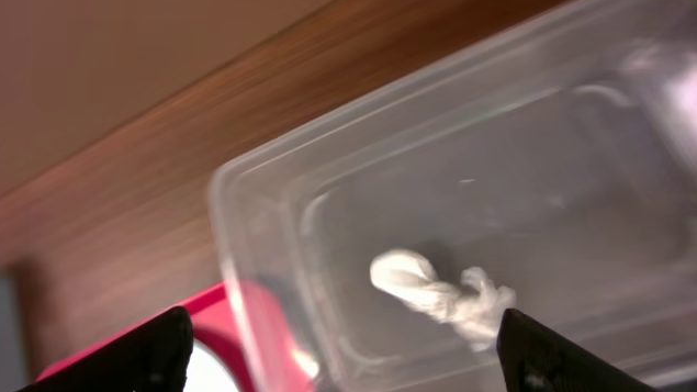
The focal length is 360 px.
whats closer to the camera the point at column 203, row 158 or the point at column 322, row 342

the point at column 322, row 342

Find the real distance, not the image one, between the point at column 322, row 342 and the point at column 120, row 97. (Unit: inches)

approximately 12.2 inches

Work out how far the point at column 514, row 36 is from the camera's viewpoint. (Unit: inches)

approximately 7.9 inches

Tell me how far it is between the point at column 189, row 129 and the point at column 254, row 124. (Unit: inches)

approximately 3.0 inches

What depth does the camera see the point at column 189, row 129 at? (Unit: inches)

approximately 14.6 inches

